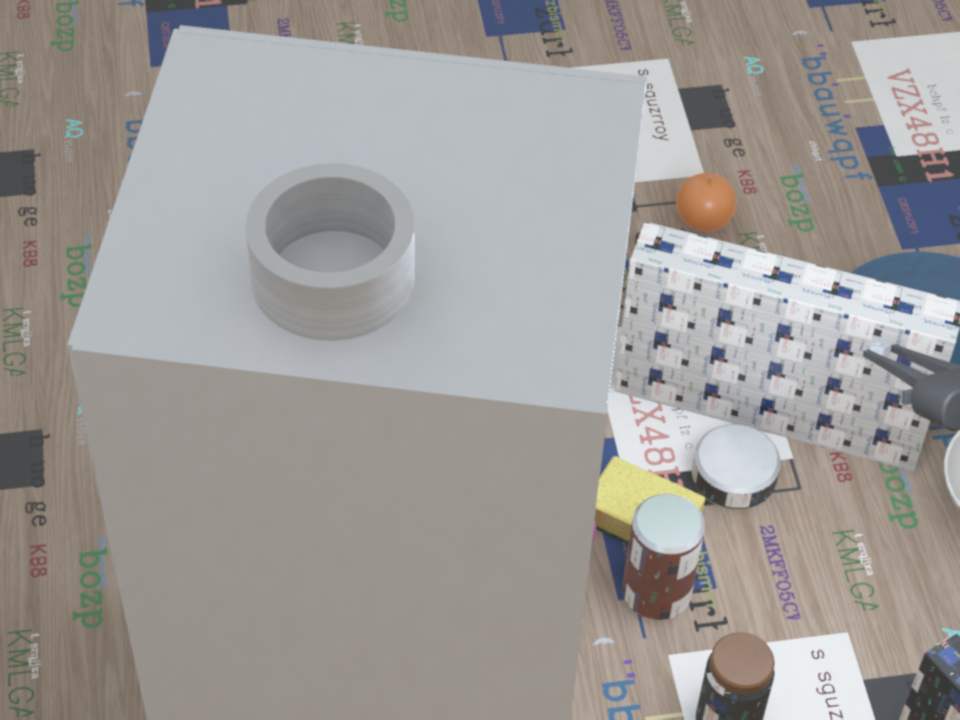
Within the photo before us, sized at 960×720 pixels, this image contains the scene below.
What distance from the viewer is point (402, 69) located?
4.405ft

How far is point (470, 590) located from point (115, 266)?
315 millimetres

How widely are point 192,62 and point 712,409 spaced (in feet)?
2.87

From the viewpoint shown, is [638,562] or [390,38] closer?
[638,562]

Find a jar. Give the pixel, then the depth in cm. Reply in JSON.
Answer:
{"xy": [737, 679], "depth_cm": 175.8}

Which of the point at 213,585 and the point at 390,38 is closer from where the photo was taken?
the point at 213,585

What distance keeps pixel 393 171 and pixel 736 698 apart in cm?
69.3

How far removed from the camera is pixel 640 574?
187.4 cm

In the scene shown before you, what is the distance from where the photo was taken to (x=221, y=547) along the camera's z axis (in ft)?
4.37

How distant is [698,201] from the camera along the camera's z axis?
2.19m

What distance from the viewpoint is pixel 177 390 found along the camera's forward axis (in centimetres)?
120.5

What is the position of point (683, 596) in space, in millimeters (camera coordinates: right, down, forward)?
(190, 221, 1900)

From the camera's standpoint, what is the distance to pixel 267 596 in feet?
4.50

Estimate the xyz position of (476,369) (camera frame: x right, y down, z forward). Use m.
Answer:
(-0.002, 0.006, 1.186)

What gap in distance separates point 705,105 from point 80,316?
4.230 ft

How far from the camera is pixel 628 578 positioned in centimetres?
190.2

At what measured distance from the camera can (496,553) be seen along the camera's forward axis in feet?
4.25

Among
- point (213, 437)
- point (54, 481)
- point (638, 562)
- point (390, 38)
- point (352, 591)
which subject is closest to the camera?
point (213, 437)
